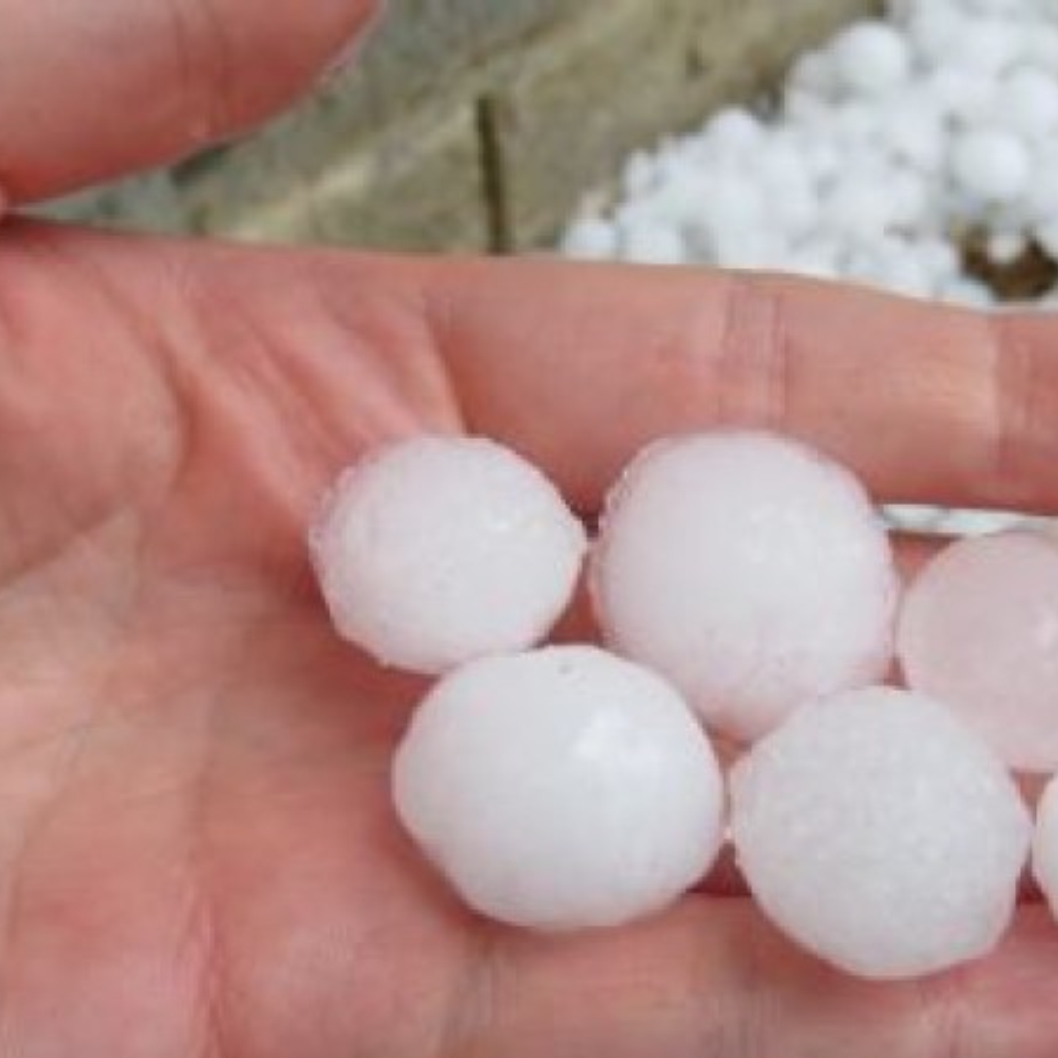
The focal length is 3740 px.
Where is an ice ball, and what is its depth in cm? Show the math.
Pixel: (559, 788)
Endpoints: (399, 748), (719, 828)
Span in pixels = √((719 − 399)² + (828 − 748)²) = 330 px
True span ≈ 2.5 cm
Depth = focal length × true span ÷ span in pixels = 3740 × 2.5 ÷ 330 = 28.3 cm
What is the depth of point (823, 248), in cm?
40.9
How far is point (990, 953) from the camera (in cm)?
28.8
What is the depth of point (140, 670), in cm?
29.6
